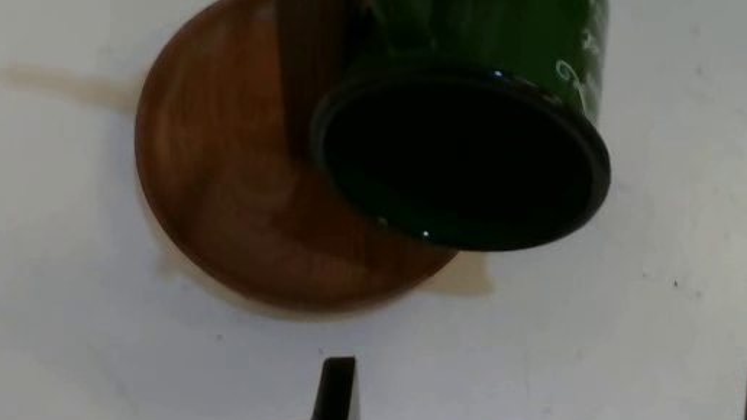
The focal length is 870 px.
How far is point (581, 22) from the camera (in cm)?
25.7
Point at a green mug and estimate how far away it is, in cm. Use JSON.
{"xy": [456, 135], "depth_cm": 28.4}
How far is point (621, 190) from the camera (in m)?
0.376
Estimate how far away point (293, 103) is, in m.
0.312
